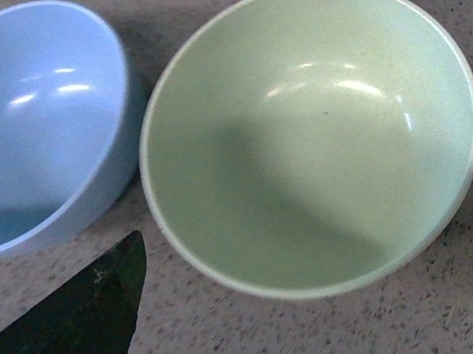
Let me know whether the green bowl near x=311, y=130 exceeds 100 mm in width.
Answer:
yep
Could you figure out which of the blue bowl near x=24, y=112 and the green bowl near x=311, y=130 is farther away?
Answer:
I think the blue bowl.
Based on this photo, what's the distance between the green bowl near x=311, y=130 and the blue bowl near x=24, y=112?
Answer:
~17.1 cm
